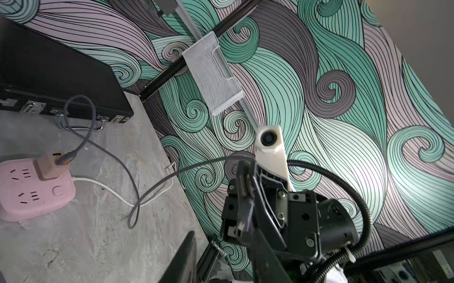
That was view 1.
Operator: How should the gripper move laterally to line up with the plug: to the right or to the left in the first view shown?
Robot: left
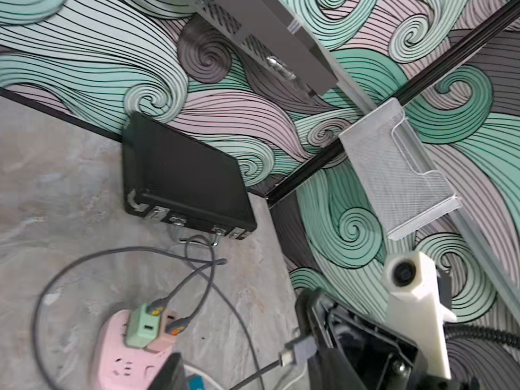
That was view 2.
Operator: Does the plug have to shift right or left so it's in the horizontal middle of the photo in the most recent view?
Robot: right
